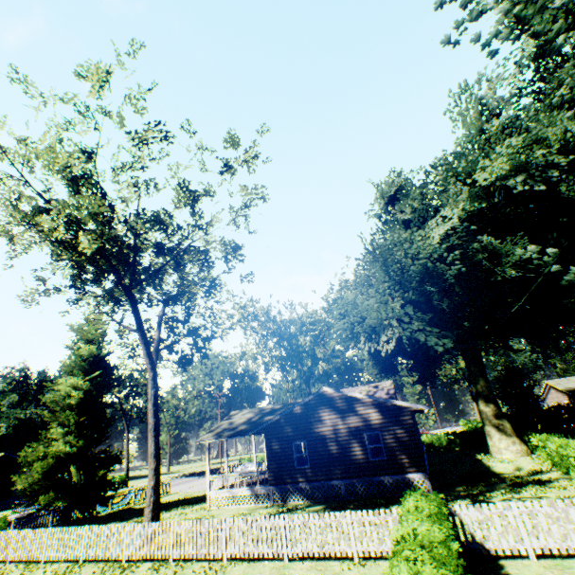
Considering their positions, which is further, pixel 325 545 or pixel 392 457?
pixel 392 457

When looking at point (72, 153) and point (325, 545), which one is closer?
point (325, 545)

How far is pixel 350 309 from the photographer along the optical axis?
91.1 ft

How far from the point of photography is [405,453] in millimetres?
18143

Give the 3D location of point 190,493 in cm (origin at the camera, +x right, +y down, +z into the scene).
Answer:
(-980, 2095, 3032)

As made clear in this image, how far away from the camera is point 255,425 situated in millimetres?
22966

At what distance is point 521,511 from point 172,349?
18738 mm

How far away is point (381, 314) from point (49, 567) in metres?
24.7

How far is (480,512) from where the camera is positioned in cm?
906

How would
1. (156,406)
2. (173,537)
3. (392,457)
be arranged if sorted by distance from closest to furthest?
1. (173,537)
2. (156,406)
3. (392,457)

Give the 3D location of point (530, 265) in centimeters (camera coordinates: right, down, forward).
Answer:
(1510, -131, 1883)

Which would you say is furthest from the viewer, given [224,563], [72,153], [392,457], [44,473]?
[44,473]

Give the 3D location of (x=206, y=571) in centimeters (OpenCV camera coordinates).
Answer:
(-289, 1012, 1054)

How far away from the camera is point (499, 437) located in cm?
2340

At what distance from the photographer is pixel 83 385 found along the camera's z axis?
80.2 ft

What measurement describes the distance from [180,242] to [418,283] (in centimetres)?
1687

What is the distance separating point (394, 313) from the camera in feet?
81.7

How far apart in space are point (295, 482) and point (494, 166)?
24.7 m

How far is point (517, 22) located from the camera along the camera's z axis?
7.20 m

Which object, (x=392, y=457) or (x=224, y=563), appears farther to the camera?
(x=392, y=457)

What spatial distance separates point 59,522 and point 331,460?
2108cm

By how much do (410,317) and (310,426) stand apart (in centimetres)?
1304

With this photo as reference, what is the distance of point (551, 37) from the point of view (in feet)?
23.4
